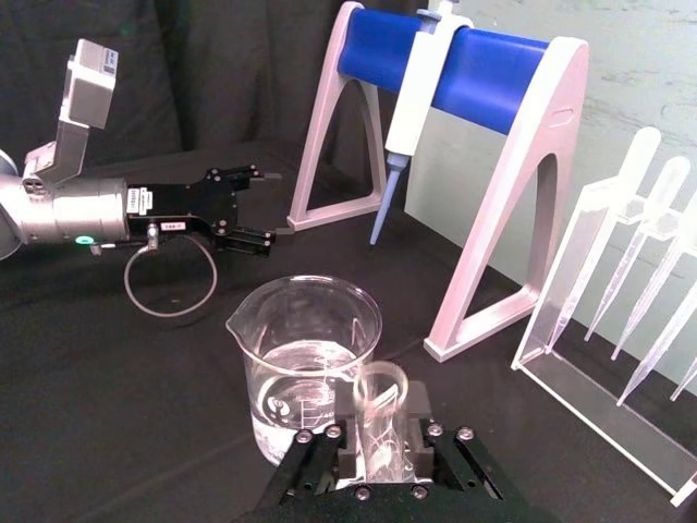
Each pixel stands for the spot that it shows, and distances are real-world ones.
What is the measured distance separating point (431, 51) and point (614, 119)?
0.432 meters

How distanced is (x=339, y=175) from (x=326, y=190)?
0.198 ft

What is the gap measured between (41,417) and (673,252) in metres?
0.478

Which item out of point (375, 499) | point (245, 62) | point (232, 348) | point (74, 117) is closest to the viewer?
point (375, 499)

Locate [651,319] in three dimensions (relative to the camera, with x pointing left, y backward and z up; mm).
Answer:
(-488, -681, -92)

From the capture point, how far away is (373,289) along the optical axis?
1.650 feet

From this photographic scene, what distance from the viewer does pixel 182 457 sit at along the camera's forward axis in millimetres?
319

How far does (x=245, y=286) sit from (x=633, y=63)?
0.610 meters

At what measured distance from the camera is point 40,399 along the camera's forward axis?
0.351 metres

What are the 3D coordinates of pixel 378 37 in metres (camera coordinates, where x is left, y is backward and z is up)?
(-0.032, -0.447, 0.236)

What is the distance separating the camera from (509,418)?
0.368 meters

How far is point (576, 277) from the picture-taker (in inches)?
13.55

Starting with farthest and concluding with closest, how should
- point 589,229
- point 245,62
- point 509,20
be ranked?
point 245,62
point 509,20
point 589,229

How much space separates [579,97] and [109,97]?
13.17 inches

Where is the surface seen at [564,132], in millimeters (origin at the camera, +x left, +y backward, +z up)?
(-169, -331, 101)

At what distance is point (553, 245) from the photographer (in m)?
0.422

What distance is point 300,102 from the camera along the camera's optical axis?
0.866m

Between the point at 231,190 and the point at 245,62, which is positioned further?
the point at 245,62

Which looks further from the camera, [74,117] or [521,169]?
[521,169]

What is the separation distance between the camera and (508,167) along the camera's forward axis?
32.9 cm

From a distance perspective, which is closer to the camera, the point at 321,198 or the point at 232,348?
the point at 232,348

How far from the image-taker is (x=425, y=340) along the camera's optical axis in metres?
0.421

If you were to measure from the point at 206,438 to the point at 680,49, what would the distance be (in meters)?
0.715
